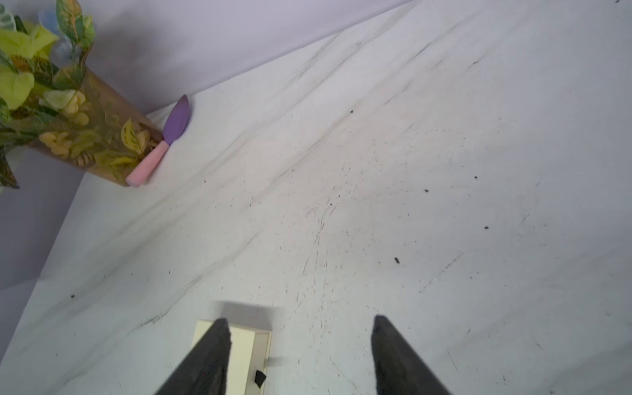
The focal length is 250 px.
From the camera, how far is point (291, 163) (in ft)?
1.210

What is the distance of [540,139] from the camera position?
0.268 metres

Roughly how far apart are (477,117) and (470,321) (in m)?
0.207

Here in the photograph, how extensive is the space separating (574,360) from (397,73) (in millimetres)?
334

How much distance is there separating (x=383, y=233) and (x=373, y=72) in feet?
0.785

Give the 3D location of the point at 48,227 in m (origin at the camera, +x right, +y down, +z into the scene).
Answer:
(-0.640, 0.068, 0.545)

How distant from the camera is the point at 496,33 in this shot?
0.336 m

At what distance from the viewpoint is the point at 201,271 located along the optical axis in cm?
34.9

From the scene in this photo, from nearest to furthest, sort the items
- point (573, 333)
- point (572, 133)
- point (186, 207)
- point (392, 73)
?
point (573, 333), point (572, 133), point (392, 73), point (186, 207)

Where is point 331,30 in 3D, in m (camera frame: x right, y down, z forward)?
(0.029, -0.302, 0.474)

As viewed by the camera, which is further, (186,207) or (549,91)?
(186,207)

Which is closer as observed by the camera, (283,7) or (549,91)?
(549,91)

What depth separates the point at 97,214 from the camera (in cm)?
50.7

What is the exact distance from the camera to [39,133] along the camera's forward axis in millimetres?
357

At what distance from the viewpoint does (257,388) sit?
255 mm

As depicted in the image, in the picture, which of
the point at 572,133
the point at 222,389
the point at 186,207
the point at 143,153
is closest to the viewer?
the point at 222,389

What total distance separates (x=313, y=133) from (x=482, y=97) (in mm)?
214

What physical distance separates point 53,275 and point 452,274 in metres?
0.718

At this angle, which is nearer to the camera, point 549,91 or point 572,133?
point 572,133

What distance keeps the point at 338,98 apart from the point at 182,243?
0.328 m

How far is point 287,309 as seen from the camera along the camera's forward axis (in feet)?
0.938

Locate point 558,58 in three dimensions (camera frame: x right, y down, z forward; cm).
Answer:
(27.2, -14.6, 29.5)

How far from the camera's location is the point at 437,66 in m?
0.347
